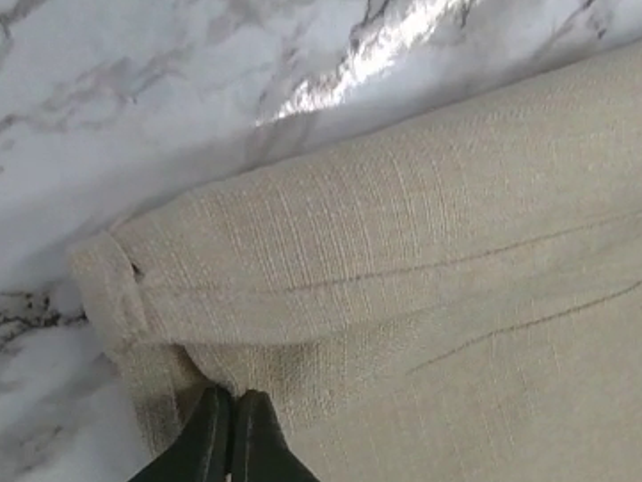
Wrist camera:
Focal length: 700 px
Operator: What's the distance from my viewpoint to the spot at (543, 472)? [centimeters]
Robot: about 23.2 centimeters
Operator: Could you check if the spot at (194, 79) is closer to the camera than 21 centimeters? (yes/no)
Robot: yes
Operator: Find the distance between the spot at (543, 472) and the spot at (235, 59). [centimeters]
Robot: about 16.8 centimeters
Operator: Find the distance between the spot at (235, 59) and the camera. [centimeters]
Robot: about 15.5 centimeters
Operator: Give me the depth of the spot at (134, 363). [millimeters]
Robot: about 148 millimeters
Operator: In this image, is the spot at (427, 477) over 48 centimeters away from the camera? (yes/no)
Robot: no
